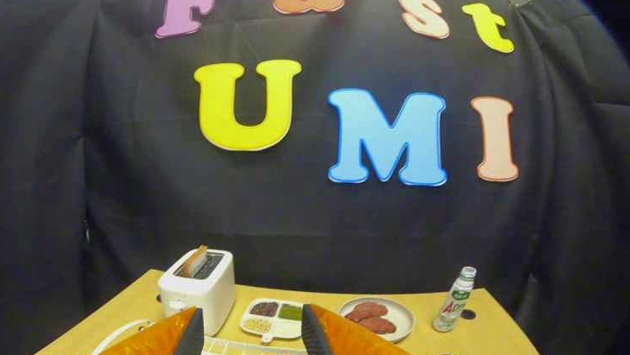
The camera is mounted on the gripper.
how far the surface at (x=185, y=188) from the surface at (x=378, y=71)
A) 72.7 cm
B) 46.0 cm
A

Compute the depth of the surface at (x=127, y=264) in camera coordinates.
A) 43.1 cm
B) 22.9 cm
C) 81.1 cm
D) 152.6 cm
C

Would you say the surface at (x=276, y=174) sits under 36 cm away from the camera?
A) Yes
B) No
B

